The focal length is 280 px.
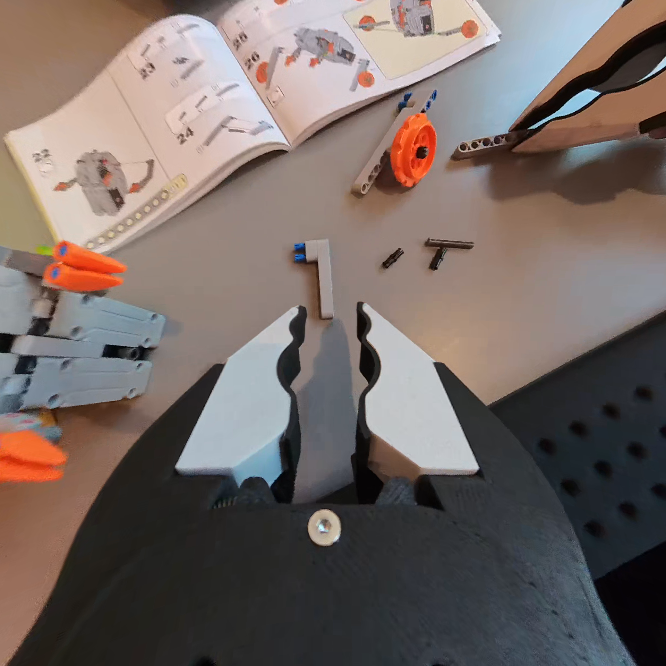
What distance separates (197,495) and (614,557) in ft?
0.71

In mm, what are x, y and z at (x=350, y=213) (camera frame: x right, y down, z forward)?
(12, -86, 201)

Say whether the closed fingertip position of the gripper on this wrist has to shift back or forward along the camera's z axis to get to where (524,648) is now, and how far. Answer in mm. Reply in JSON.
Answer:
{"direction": "back", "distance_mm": 115}

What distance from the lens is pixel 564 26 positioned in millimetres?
213

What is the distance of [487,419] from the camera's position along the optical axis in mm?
75

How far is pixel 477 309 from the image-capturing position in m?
0.19

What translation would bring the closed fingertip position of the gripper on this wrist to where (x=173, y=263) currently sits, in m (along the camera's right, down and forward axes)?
(-0.114, -0.035, 0.048)

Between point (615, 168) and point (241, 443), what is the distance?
0.29m

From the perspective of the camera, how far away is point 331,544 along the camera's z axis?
0.05m

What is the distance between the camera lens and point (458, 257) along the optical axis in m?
0.19

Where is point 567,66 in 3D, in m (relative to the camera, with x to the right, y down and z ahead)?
(0.139, -0.159, 0.166)

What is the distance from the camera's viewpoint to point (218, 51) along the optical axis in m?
0.21

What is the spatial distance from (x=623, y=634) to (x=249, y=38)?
0.47 meters

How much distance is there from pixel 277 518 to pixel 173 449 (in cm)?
3.3

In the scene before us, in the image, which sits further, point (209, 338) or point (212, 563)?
point (209, 338)

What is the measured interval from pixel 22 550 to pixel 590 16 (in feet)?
1.80

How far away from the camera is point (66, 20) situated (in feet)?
0.75

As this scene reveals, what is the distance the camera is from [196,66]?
198 mm

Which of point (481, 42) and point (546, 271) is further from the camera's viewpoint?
point (481, 42)

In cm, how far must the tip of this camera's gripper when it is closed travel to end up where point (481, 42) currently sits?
24.2

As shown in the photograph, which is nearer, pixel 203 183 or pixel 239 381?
pixel 239 381

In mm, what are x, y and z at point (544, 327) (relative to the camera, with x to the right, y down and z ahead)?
(140, -4, 186)

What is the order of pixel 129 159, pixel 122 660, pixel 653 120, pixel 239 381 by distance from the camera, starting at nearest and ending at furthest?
pixel 122 660 < pixel 239 381 < pixel 653 120 < pixel 129 159

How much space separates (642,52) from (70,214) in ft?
1.24

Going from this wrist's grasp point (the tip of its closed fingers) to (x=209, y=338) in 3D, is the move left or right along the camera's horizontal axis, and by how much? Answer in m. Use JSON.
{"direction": "left", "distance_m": 0.084}

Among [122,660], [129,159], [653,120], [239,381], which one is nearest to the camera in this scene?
[122,660]

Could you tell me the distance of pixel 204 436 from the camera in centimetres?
7.1
